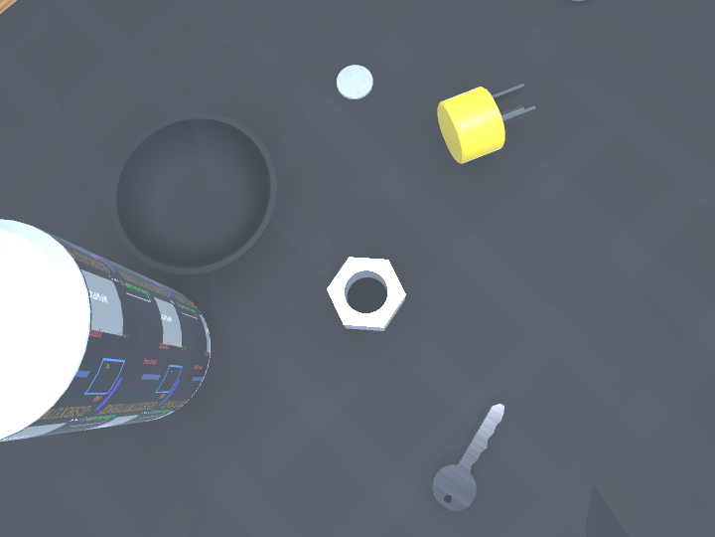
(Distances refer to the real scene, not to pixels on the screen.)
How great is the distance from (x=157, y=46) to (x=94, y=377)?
215 millimetres

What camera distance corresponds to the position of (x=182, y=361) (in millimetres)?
238

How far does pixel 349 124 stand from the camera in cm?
29.9

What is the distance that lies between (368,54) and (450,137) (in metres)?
0.070

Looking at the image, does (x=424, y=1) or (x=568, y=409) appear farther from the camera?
(x=424, y=1)

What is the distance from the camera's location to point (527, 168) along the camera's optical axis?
0.289 meters

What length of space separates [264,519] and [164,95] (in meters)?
0.224

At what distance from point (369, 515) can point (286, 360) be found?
0.081 m

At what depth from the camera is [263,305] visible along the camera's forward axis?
282mm

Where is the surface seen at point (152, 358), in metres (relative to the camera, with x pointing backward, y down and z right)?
(-0.208, 0.033, -0.076)

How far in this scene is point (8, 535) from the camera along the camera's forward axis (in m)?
0.266

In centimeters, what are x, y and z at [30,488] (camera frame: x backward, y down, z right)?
(-27.0, 10.5, -15.6)

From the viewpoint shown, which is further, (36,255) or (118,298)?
(118,298)

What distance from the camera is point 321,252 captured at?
28.6 centimetres

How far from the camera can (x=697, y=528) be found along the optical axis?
25.0 centimetres

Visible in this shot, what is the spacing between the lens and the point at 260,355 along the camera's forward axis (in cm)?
27.7

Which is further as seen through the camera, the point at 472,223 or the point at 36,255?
the point at 472,223
